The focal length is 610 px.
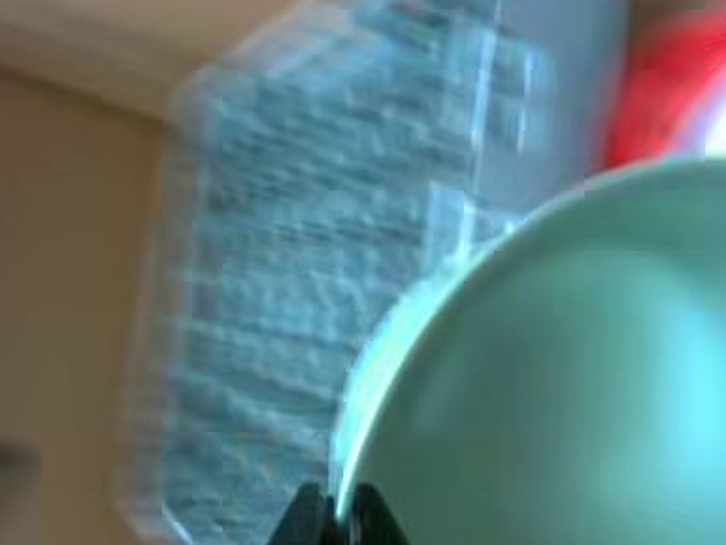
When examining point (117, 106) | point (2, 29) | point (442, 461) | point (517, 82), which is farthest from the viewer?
point (117, 106)

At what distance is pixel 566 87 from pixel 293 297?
291 millimetres

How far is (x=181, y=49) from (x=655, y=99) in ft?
1.823

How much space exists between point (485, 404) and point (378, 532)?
61mm

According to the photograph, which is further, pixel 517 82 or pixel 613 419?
pixel 517 82

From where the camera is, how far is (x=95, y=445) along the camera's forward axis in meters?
0.761

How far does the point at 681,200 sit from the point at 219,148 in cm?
64.0

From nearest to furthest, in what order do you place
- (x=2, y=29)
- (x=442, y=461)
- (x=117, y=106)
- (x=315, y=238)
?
(x=442, y=461) < (x=315, y=238) < (x=2, y=29) < (x=117, y=106)

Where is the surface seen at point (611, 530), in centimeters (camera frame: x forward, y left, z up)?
(13.8, -5.6, -5.8)

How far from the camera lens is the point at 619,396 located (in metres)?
0.136

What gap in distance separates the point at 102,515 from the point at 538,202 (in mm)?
686

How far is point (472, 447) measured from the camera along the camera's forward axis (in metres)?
0.130

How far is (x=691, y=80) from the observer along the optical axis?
33.6cm

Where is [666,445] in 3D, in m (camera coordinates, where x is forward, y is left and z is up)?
(0.138, -0.068, -0.039)

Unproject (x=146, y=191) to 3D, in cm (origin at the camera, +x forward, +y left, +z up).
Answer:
(81.6, 29.3, 10.9)

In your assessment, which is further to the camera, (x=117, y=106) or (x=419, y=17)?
(x=117, y=106)

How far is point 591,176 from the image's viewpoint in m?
0.378

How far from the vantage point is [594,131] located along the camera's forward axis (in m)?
0.373

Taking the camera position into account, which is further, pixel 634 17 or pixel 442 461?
pixel 634 17

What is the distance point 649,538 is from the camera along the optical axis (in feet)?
0.451

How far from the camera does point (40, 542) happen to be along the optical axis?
72.1 cm

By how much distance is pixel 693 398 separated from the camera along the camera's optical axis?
138 millimetres
